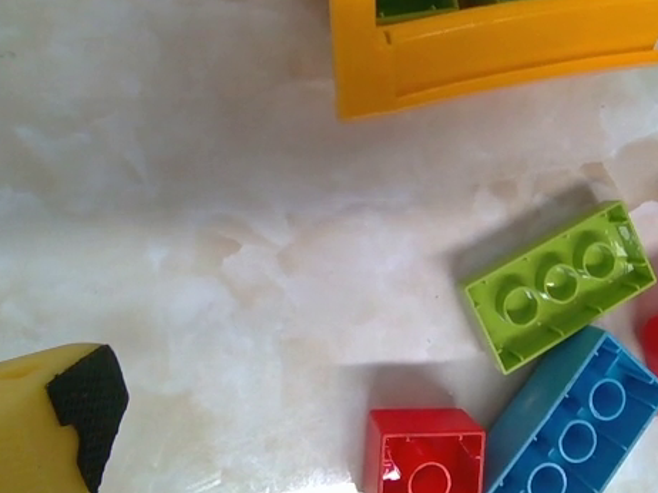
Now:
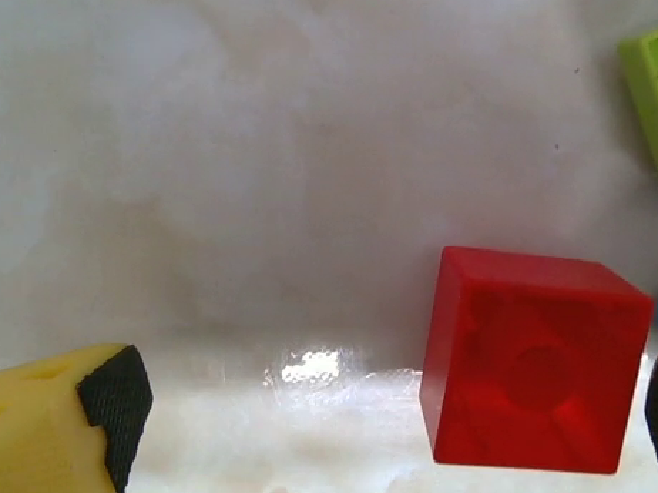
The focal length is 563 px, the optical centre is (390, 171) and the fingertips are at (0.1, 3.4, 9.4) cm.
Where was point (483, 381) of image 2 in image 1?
out of view
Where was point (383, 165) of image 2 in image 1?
[329, 360]
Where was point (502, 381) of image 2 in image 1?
[407, 491]
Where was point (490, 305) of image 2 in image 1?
[398, 443]
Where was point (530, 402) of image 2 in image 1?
out of view
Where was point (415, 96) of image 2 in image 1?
[346, 318]
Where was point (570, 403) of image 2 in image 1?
out of view
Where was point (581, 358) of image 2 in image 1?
[447, 473]
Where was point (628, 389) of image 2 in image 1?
[473, 490]
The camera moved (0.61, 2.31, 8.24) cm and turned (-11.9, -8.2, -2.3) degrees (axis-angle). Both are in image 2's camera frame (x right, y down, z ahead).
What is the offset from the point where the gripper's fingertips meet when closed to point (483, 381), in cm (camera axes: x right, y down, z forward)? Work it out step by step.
Match in image 1: out of view, so can't triangulate
Estimated depth ≈ 9.3 cm
Right of the camera = (x - centre x) × depth / focal length = (483 - 390) × 9.3 / 563 = 1.5 cm
Down from the camera = (y - centre y) × depth / focal length = (381 - 171) × 9.3 / 563 = 3.5 cm
From the fingertips = (right, down, depth) - fingertips = (1.5, 3.5, 9.3) - (0.1, 3.4, 9.4) = (1.4, 0.1, -0.1) cm
Would closing now pinch that exact spot? yes
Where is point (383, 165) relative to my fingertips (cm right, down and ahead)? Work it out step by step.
Match in image 1: (329, 360)
Lens distortion: small
Without the rotation = (329, 360) rotated by (11.9, 8.2, 2.3) degrees = (406, 235)
Shift in y = 235 - 165 = 70 px
Pixels from centre = 235 - 171 = 64 px
Depth = (focal length × move down - pixels from centre × move ahead) / shift = (563 × 2.31 - 64 × 8.24) / 70 = (1300.53 - 527.36) / 70 = 773.17 / 70 = 11.0 cm
Right of the camera = (x - centre x) × depth / focal length = (383 - 390) × 11.0 / 563 = -0.1 cm
Down from the camera = (y - centre y) × depth / focal length = (165 - 171) × 11.0 / 563 = -0.1 cm
From the fingertips = (right, down, depth) - fingertips = (-0.1, -0.1, 11.0) - (0.1, 3.4, 9.4) = (-0.2, -3.5, 1.6) cm
Would closing now pinch that exact spot? no
